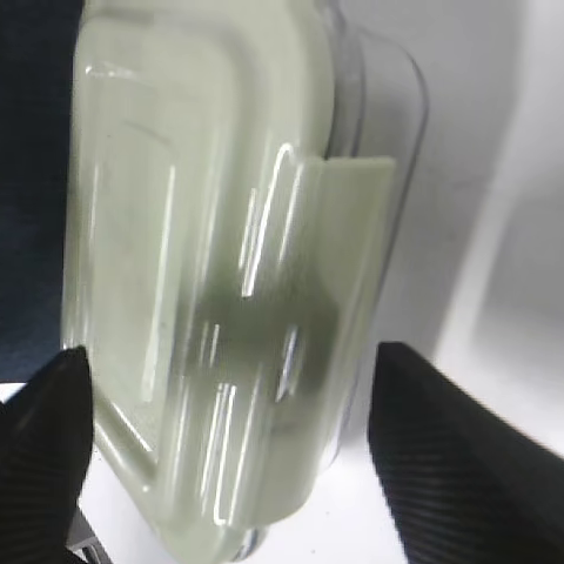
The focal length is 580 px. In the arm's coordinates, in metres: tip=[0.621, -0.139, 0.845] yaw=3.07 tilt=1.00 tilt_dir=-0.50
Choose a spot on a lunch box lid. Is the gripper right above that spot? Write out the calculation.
Lunch box lid: at (210, 295)
Spot straight below the gripper: (254, 376)
Error right in the image ≈ -0.009 m
Error up in the image ≈ 0.016 m
Image right, in the arm's axes = (cos(yaw), sin(yaw)) = (cos(3.07), sin(3.07)) = (-0.997, 0.072)
Image up, in the arm's axes = (-sin(yaw), cos(yaw)) = (-0.072, -0.997)
Move = error right × image right + error up × image up = -0.009 × (-0.997, 0.072) + 0.016 × (-0.072, -0.997) = (0.008, -0.017) m
Goal = tip + move = (0.621, -0.139) + (0.008, -0.017) = (0.629, -0.156) m
Distance to move = √(0.008² + (-0.017)²) = 0.019 m
Lined up (within 0.02 m)? 0.019 < 0.02, so yes
